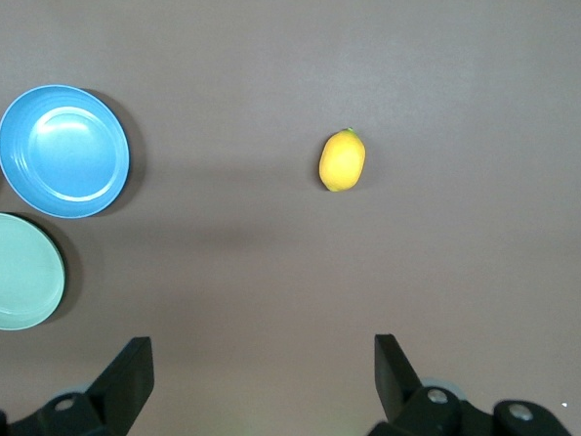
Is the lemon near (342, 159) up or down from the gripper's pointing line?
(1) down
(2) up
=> 2
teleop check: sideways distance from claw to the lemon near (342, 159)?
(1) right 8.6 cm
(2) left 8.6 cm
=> 1
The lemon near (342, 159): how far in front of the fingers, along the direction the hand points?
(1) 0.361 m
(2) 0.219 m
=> 1
